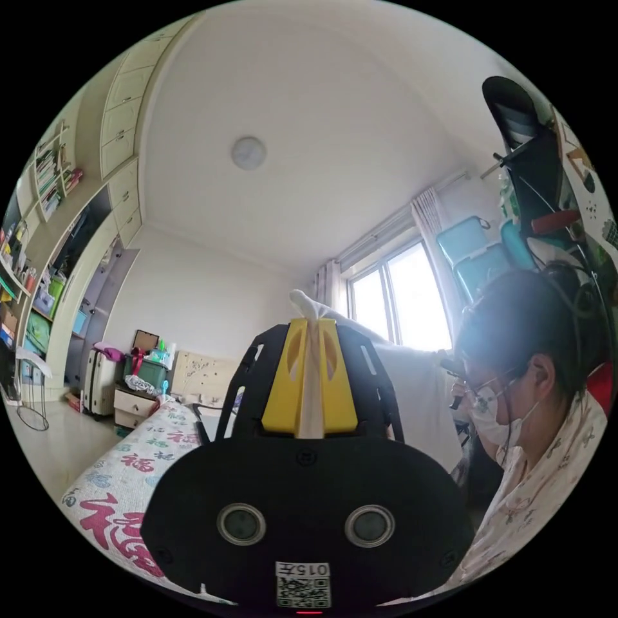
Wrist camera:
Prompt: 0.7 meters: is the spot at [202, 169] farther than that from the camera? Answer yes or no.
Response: Yes.

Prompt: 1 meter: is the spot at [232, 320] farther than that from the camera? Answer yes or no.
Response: Yes.

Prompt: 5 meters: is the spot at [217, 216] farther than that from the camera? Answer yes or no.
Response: No.

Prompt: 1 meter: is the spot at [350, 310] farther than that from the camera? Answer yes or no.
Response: Yes.

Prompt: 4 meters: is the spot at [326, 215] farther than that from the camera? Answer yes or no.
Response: No.

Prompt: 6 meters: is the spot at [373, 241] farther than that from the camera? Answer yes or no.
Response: No.

